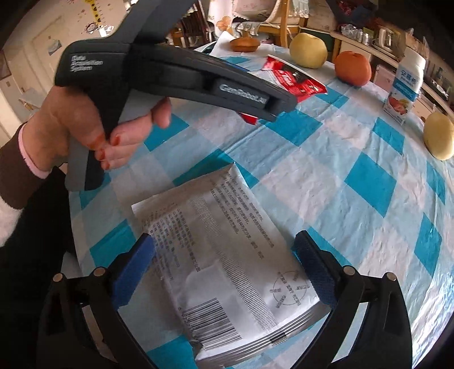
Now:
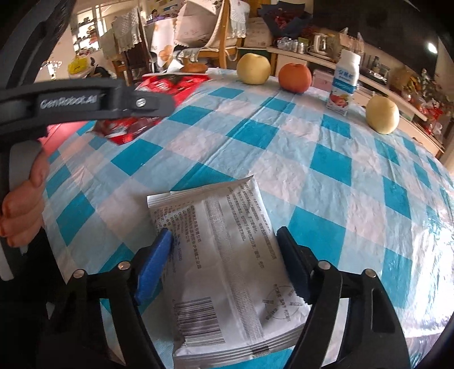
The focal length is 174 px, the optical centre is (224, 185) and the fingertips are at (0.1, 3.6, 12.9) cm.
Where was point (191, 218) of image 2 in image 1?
[181, 222]
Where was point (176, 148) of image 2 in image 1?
[202, 127]
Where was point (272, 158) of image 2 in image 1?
[304, 159]
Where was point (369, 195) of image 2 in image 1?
[400, 234]
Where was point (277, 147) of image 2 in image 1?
[313, 147]
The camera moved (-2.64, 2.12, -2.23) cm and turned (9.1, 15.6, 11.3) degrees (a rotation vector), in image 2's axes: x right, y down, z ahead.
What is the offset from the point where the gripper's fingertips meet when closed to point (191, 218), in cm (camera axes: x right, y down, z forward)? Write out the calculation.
Match in image 1: (181, 222)
Lens distortion: small
Without the rotation = (181, 222) rotated by (-9.1, -15.6, -11.3) degrees = (135, 273)
Shift in x = 135 − 191 = -56 px
Pixels from centre = 135 − 224 = -89 px
Depth = (focal length × move right − pixels from centre × move ahead) / shift = (174 × (-2.64) − (-89) × (-2.23)) / (-56) = (-459.36 − 198.47) / (-56) = -657.83 / (-56) = 11.7 cm
Right of the camera = (x − centre x) × depth / focal length = (191 − 224) × 11.7 / 174 = -2.2 cm
Down from the camera = (y − centre y) × depth / focal length = (218 − 185) × 11.7 / 174 = 2.2 cm
From the fingertips = (right, down, depth) − fingertips = (-2.2, 2.2, 11.7) − (0.1, 3.6, 12.9) = (-2.3, -1.4, -1.2) cm
If I closed now, would that point be between the fingertips? maybe
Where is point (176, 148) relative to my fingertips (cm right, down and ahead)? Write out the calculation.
Match in image 1: (202, 127)
Lens distortion: small
Without the rotation = (202, 127) rotated by (-9.1, -15.6, -11.3) degrees = (144, 163)
Shift in x = 144 − 176 = -32 px
Pixels from centre = 144 − 224 = -80 px
Depth = (focal length × move right − pixels from centre × move ahead) / shift = (174 × (-2.64) − (-80) × (-2.23)) / (-32) = (-459.36 − 178.4) / (-32) = -637.76 / (-32) = 19.9 cm
Right of the camera ≈ -5.8 cm
Down from the camera ≈ -4.4 cm
From the fingertips = (right, down, depth) − fingertips = (-5.8, -4.4, 19.9) − (0.1, 3.6, 12.9) = (-5.9, -8.0, 7.0) cm
If I closed now, would that point be between the fingertips? no
